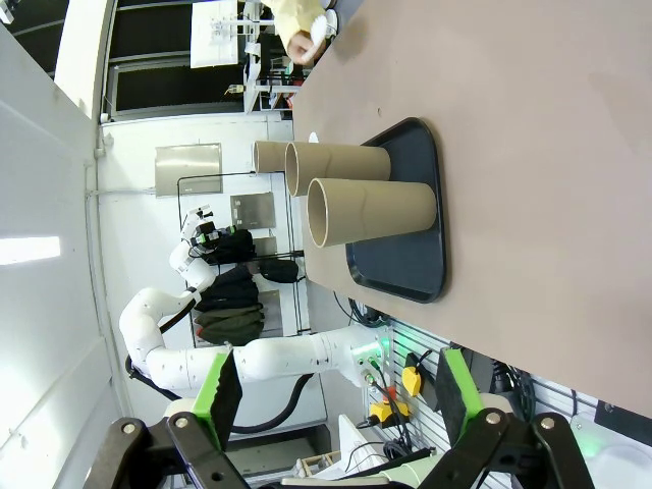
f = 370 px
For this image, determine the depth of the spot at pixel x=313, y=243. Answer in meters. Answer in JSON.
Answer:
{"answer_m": 1.075}
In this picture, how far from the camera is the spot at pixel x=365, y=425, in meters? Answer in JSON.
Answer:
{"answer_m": 1.048}
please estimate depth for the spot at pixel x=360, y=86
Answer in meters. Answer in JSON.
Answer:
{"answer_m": 0.654}
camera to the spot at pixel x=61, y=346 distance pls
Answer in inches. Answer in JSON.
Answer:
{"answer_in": 94.5}
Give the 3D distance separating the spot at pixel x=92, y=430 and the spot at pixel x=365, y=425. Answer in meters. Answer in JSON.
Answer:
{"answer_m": 2.920}
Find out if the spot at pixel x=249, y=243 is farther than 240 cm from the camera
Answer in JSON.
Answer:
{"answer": true}
